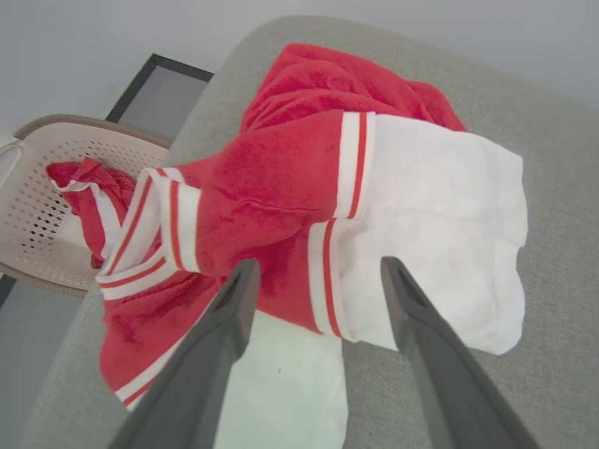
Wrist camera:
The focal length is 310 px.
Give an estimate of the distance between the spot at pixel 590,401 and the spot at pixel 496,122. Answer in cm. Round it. 21cm
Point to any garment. 425,205
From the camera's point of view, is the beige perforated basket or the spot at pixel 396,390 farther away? the beige perforated basket
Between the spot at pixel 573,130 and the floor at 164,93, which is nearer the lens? the spot at pixel 573,130
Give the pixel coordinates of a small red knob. no small red knob in this image
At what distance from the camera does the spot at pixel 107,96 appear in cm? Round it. 62cm
